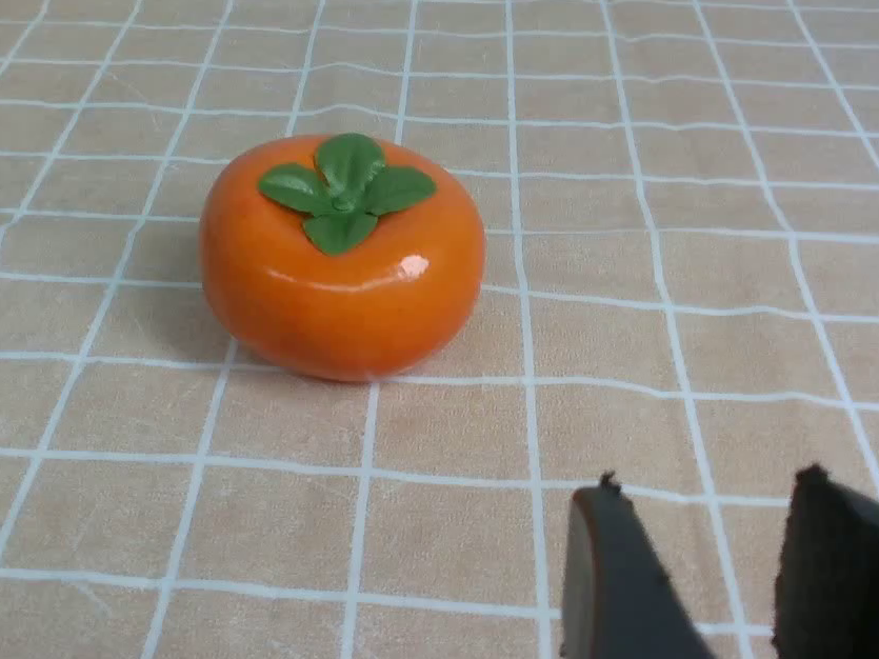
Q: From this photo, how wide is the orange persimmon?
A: About 8.4 cm across.
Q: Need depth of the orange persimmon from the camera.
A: Approximately 26.8 cm.
